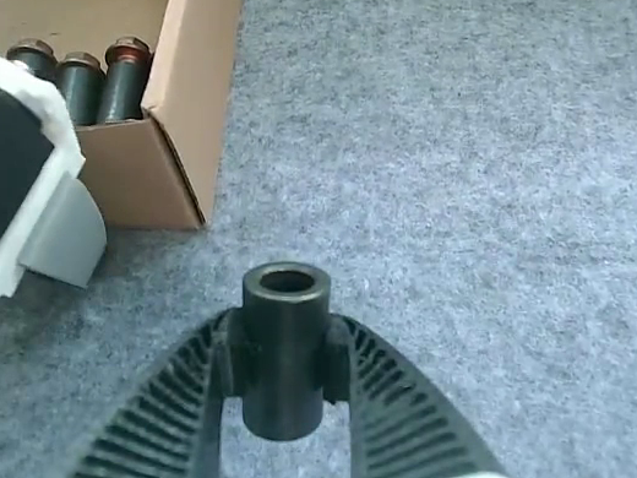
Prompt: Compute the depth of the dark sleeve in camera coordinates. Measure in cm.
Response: 12.1

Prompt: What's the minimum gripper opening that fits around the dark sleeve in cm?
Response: 2.1

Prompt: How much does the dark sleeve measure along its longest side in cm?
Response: 4.0

